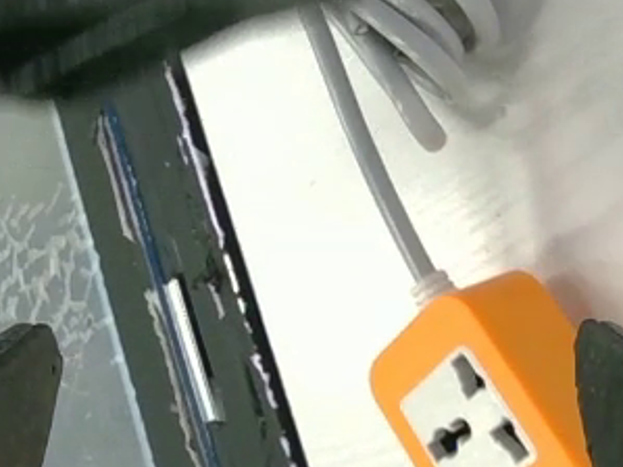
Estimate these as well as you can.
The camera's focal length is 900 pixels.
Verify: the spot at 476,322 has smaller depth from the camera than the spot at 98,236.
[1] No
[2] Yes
[2] Yes

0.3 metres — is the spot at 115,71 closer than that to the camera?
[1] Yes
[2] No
[1] Yes

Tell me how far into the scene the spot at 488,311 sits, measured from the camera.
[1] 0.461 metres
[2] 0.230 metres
[2] 0.230 metres

